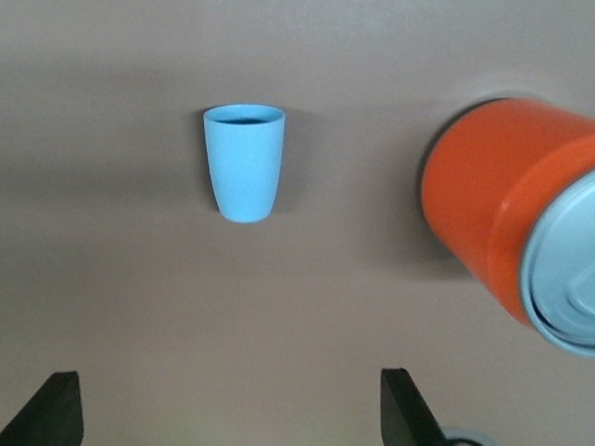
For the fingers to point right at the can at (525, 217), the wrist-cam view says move up.
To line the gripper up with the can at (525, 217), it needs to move 20.4 centimetres to the right.
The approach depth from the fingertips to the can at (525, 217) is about 20.9 centimetres.
